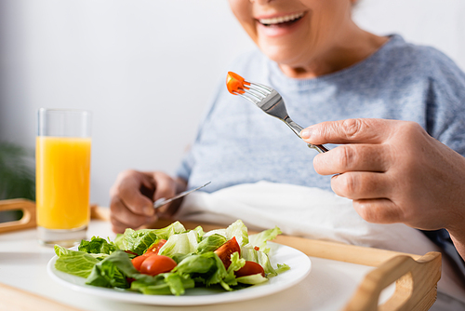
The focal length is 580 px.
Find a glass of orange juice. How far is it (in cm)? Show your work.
Pixel: (62, 175)
Edges: (61, 245), (63, 109)
Span in the image = sqrt((63 - 61)^2 + (245 - 109)^2) = 136 px
Actual span ≈ 17.0 cm
Distance = focal length * actual span / span in the image = 580 * 17.0 / 136 = 72.5 cm
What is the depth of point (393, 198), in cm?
52.6
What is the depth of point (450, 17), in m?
0.947
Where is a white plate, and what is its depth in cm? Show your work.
Pixel: (201, 294)
Edges: (54, 279), (309, 272)
Span in the image = sqrt((309 - 54)^2 + (279 - 272)^2) = 255 px
Actual span ≈ 22.0 cm
Distance = focal length * actual span / span in the image = 580 * 22.0 / 255 = 50.0 cm
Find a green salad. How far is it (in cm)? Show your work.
Pixel: (174, 259)
Edges: (55, 263), (285, 264)
Span in the image = sqrt((285 - 55)^2 + (264 - 263)^2) = 230 px
Actual span ≈ 21.1 cm
Distance = focal length * actual span / span in the image = 580 * 21.1 / 230 = 53.2 cm
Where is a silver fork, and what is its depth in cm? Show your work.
Pixel: (273, 107)
Edges: (244, 81), (325, 151)
Span in the image = sqrt((325 - 244)^2 + (151 - 81)^2) = 107 px
Actual span ≈ 11.3 cm
Distance = focal length * actual span / span in the image = 580 * 11.3 / 107 = 61.3 cm
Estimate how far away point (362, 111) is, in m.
0.798
